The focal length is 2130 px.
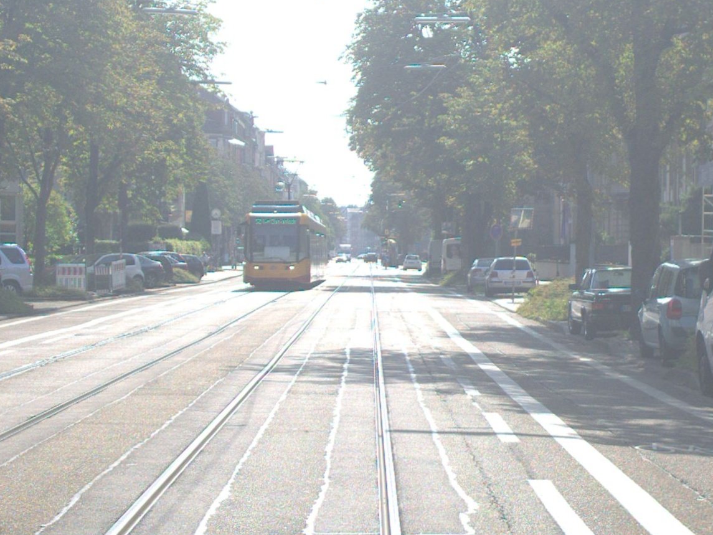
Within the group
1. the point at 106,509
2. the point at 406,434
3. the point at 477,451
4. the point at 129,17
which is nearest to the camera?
the point at 106,509

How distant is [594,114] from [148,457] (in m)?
28.5

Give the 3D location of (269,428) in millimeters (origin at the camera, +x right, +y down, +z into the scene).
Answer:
(-736, 1358, 18108)

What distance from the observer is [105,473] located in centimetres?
1436

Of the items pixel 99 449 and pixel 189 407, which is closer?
pixel 99 449

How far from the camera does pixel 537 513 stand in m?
12.3

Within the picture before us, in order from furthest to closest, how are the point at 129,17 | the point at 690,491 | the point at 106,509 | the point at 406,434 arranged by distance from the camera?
the point at 129,17 > the point at 406,434 > the point at 690,491 > the point at 106,509

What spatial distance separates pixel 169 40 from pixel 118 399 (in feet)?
177

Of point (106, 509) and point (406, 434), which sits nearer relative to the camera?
point (106, 509)

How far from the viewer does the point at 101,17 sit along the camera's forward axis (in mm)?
60786

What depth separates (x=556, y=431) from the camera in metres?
18.2

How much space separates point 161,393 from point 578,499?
968 centimetres

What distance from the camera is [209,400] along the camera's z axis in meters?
21.2

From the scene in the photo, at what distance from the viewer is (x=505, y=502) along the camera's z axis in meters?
12.9

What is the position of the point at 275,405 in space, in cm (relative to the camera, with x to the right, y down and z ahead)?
(-79, 134, 2076)

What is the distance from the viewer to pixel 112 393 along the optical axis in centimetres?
2225

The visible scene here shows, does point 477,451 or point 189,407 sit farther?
point 189,407

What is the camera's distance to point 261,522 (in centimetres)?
1196

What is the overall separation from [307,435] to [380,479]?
3415 mm

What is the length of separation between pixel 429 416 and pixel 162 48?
5631cm

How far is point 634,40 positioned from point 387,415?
16.1 m

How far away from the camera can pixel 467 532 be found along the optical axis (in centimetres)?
1157

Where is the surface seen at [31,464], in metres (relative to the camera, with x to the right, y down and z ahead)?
(-2.26, 1.36, 14.88)
